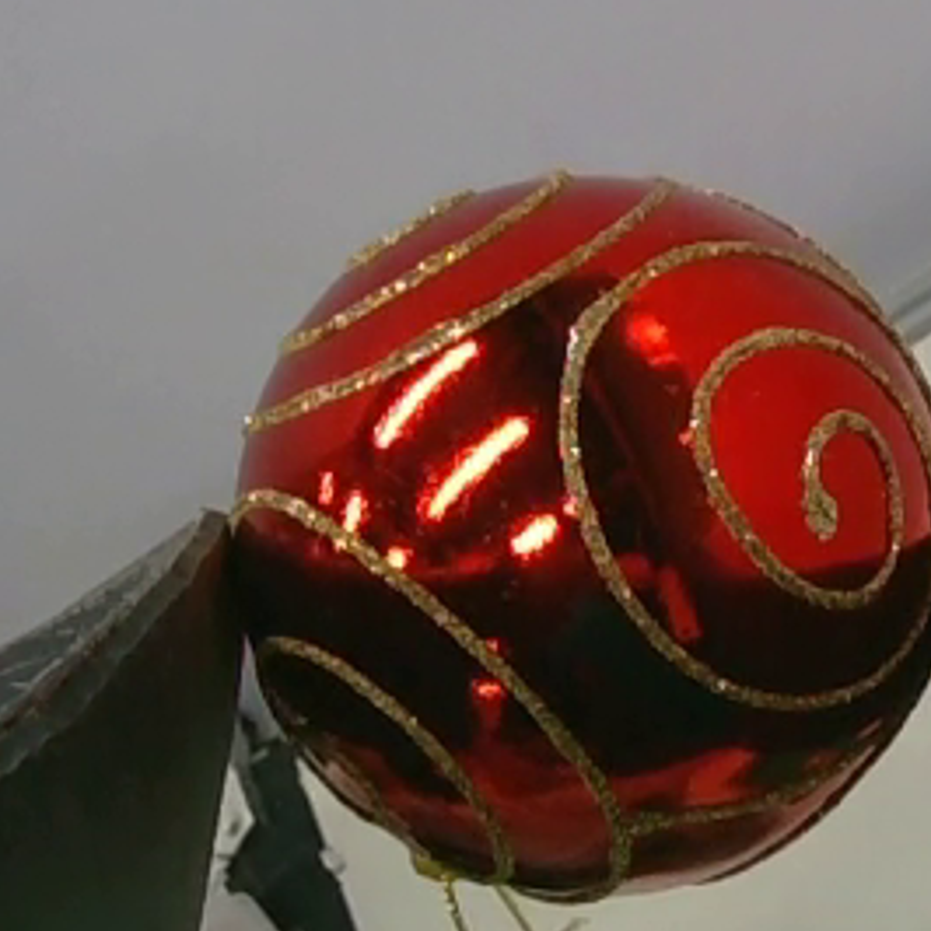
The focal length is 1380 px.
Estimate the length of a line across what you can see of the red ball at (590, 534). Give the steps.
Real span ≈ 7.0 cm
Edges: (542, 898), (637, 183)
Apparent span = √((637 - 542)² + (898 - 183)²) = 721 px
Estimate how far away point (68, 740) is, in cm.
9.3
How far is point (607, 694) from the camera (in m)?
0.118
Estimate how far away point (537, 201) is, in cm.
13.6
